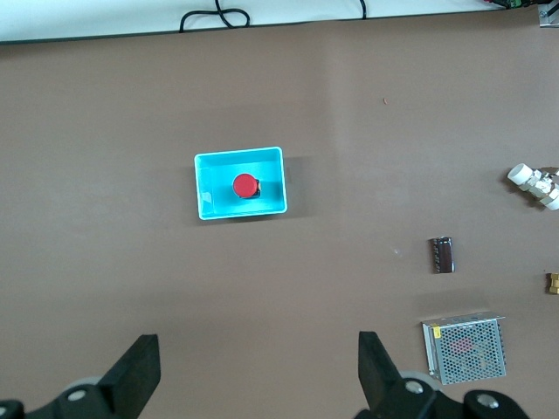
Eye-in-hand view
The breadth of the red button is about 3.9 cm.
